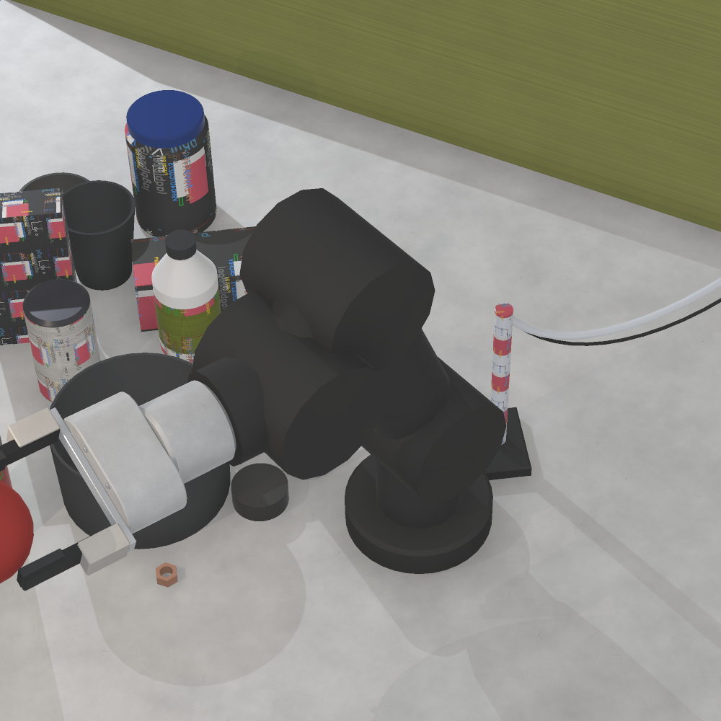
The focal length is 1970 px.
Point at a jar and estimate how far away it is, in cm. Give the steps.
Pixel: (170, 163)
Opposite edges: (130, 166), (211, 157)
Span in the image = √((211 - 130)² + (166 - 157)²) = 81 px
Real span ≈ 8.8 cm
Depth = focal length × real span / span in the image = 1970 × 8.8 / 81 = 214.0 cm
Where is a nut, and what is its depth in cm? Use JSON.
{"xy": [166, 569], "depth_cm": 184.8}
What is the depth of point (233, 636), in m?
1.80
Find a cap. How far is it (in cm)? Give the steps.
Pixel: (259, 492)
Opposite edges: (231, 494), (288, 490)
Span in the image = √((288 - 231)² + (494 - 490)²) = 57 px
Real span ≈ 5.5 cm
Depth = focal length × real span / span in the image = 1970 × 5.5 / 57 = 190.1 cm
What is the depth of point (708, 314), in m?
2.07
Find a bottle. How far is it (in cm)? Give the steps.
Pixel: (184, 295)
Opposite edges: (154, 300), (218, 292)
Span in the image = √((218 - 154)² + (300 - 292)²) = 64 px
Real span ≈ 6.5 cm
Depth = focal length × real span / span in the image = 1970 × 6.5 / 64 = 200.1 cm
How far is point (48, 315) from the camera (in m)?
1.92
